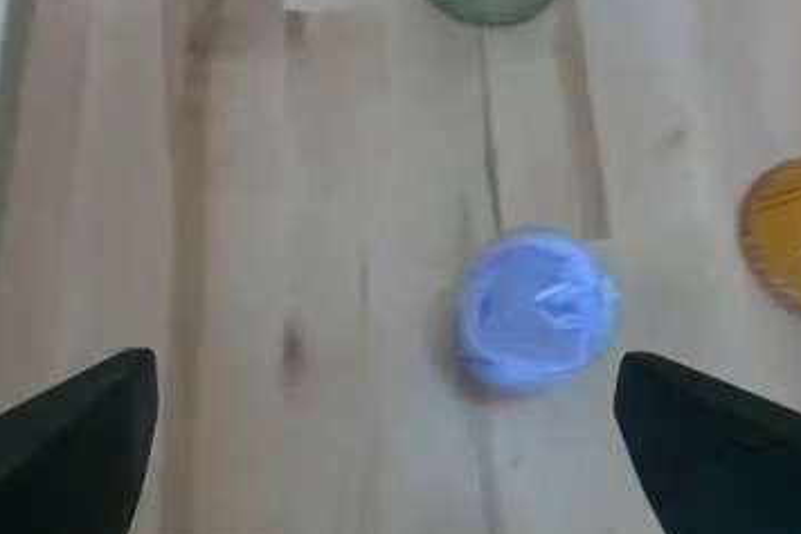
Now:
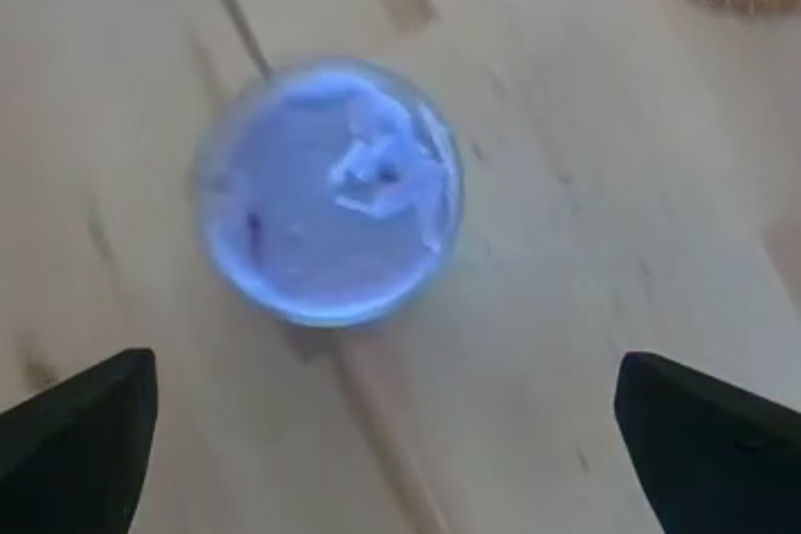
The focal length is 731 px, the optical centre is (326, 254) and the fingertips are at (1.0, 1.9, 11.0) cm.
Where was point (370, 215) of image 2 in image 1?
[552, 324]
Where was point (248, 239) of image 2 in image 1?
[479, 311]
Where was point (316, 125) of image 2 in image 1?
[541, 265]
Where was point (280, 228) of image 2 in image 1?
[499, 312]
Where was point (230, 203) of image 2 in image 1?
[477, 288]
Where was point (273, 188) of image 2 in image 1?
[503, 289]
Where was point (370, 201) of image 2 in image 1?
[556, 317]
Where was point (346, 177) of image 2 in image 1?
[547, 300]
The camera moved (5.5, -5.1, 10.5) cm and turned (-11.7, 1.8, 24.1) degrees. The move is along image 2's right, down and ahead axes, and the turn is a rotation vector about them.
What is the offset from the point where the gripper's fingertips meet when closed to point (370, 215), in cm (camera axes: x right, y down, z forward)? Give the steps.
Match in image 1: (552, 324)
Lens distortion: small
With the camera's turn undone = (552, 324) rotated by (11.7, -1.8, -24.1) degrees = (508, 84)
Shift in x = 508 - 370 = 138 px
Pixels from centre = 508 - 326 = 182 px
Depth = (focal length × move right - pixels from centre × move ahead) / shift = (731 × 5.5 - 182 × 10.5) / 138 = (4020.5 - 1911) / 138 = 2109.5 / 138 = 15.3 cm
Right of the camera = (x - centre x) × depth / focal length = (370 - 326) × 15.3 / 731 = 0.9 cm
Down from the camera = (y - centre y) × depth / focal length = (215 - 254) × 15.3 / 731 = -0.8 cm
From the fingertips = (right, down, depth) - fingertips = (0.9, -0.8, 15.3) - (1.0, 1.9, 11.0) = (-0.1, -2.7, 4.3) cm
Would closing now pinch that exact spot? no
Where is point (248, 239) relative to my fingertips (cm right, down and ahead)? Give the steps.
Match in image 1: (479, 311)
Lens distortion: small
With the camera's turn undone = (479, 311) rotated by (11.7, -1.8, -24.1) degrees = (436, 102)
Shift in x = 436 - 248 = 188 px
Pixels from centre = 436 - 326 = 110 px
Depth = (focal length × move right - pixels from centre × move ahead) / shift = (731 × 5.5 - 110 × 10.5) / 188 = (4020.5 - 1155) / 188 = 2865.5 / 188 = 15.2 cm
Right of the camera = (x - centre x) × depth / focal length = (248 - 326) × 15.2 / 731 = -1.6 cm
Down from the camera = (y - centre y) × depth / focal length = (239 - 254) × 15.2 / 731 = -0.3 cm
From the fingertips = (right, down, depth) - fingertips = (-1.6, -0.3, 15.2) - (1.0, 1.9, 11.0) = (-2.6, -2.2, 4.2) cm
Would closing now pinch that exact spot? no
